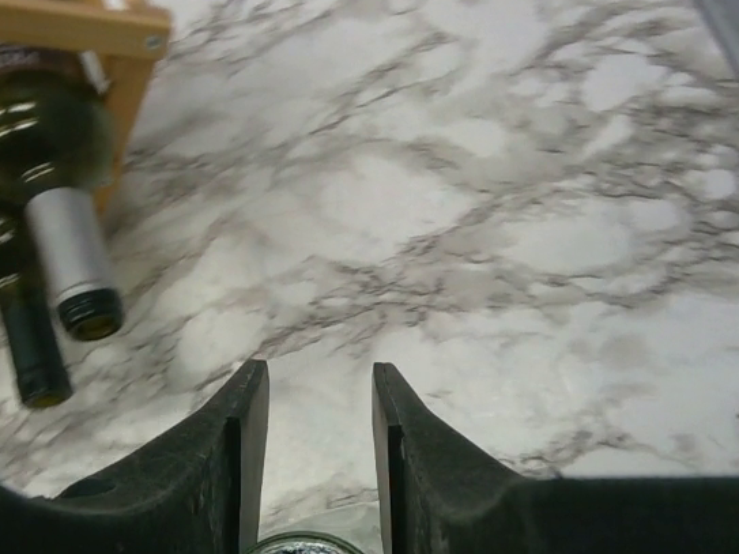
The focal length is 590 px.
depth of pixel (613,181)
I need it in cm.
Roughly 39.4 cm
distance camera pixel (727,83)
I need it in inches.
Roughly 15.9 in
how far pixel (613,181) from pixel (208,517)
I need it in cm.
Roughly 38.1 cm
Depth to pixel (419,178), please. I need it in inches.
Roughly 16.5 in
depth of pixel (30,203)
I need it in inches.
Roughly 10.6 in
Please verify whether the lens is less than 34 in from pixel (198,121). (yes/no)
Yes
